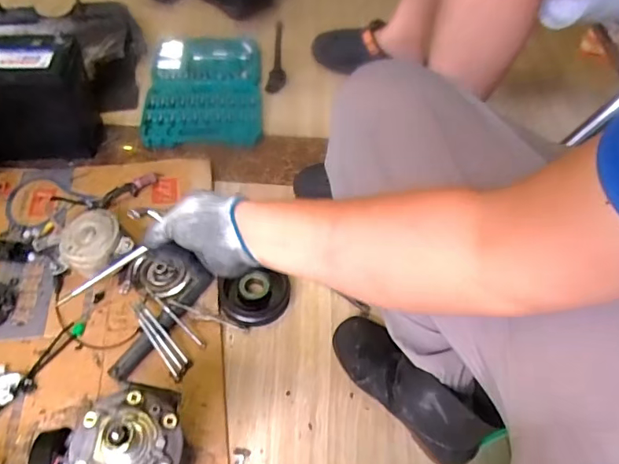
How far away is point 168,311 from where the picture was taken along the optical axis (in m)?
0.742

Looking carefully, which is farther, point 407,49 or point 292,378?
point 407,49

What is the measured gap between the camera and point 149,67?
115.7cm

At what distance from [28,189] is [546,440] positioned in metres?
0.916

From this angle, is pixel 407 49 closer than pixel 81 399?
No

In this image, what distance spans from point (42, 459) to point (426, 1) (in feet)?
3.591

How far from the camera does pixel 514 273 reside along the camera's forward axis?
34.0cm

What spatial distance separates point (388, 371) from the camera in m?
0.710

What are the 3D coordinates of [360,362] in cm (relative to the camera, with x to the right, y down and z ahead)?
(7.2, 18.6, 71.1)

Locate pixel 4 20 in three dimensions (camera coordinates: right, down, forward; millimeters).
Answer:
(-733, -507, 1155)

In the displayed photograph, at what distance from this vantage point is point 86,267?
760 mm

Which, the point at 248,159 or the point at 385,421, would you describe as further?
the point at 248,159

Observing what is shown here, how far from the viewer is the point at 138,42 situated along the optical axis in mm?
1193

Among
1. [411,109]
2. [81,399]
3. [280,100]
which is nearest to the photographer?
[411,109]

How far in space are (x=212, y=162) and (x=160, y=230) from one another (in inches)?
20.60

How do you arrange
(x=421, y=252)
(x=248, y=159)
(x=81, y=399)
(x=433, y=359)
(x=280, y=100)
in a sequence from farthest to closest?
(x=280, y=100) → (x=248, y=159) → (x=81, y=399) → (x=433, y=359) → (x=421, y=252)

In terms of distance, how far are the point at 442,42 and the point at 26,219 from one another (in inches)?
29.47

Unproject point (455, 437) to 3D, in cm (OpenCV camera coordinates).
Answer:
(17.7, 25.2, 61.5)

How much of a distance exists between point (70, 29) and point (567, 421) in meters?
1.298

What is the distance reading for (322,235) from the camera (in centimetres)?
43.7

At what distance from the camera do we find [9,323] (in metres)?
0.736

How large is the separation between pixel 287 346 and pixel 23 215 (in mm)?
527

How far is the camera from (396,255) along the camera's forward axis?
0.397m
